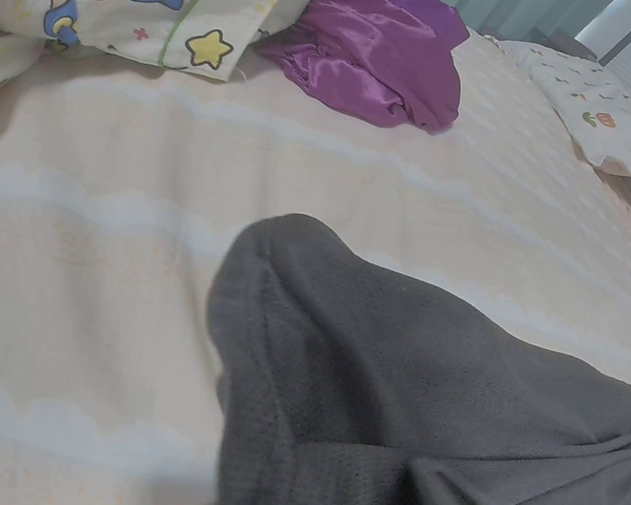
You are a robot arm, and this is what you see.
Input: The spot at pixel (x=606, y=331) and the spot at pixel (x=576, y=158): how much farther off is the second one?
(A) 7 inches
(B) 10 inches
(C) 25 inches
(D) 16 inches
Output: (B)
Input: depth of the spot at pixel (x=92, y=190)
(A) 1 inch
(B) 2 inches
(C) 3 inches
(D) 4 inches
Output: (D)
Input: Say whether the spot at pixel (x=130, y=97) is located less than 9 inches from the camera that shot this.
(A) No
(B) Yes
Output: (B)
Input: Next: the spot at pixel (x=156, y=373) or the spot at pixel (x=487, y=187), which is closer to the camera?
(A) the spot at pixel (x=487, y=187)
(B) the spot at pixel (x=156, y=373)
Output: (B)
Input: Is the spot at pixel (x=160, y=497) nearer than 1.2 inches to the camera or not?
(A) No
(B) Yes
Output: (A)
